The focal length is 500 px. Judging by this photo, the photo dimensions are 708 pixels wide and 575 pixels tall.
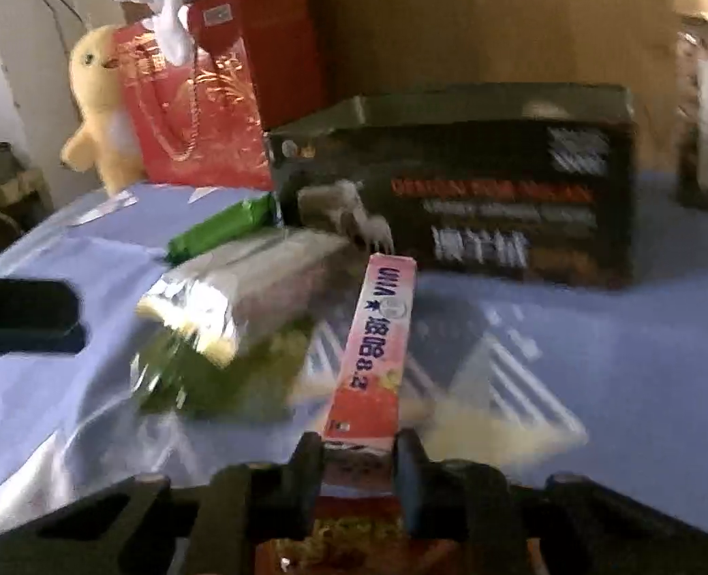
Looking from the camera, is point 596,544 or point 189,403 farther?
point 189,403

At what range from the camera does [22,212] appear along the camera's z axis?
67.0cm

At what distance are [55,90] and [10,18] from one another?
15.0 cm

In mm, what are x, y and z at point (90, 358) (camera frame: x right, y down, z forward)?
(-152, 39, 264)

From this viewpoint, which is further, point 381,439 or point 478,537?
point 381,439

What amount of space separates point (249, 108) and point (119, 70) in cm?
20.4

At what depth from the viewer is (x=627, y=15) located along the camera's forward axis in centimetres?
32.2

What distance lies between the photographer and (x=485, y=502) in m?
0.078

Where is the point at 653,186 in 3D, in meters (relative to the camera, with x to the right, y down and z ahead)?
(0.220, -0.078, 0.324)

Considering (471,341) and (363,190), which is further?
(363,190)

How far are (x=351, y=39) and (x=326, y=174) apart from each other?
0.888 ft

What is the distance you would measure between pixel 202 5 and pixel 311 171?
238mm

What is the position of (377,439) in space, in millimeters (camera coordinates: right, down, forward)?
(6, 38, 125)

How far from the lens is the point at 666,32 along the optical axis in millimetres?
312

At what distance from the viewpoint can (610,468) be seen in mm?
140

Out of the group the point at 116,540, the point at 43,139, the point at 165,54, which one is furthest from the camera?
the point at 43,139

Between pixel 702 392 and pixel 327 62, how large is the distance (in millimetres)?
460

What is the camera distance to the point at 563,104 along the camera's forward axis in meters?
0.292

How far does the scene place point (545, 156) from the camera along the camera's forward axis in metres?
0.205

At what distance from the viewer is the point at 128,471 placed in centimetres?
18.5

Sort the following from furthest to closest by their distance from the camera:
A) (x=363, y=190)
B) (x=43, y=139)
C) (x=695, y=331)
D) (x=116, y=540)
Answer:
(x=43, y=139) > (x=363, y=190) > (x=695, y=331) > (x=116, y=540)

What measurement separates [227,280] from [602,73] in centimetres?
34.7

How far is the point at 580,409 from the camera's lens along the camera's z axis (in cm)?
16.4
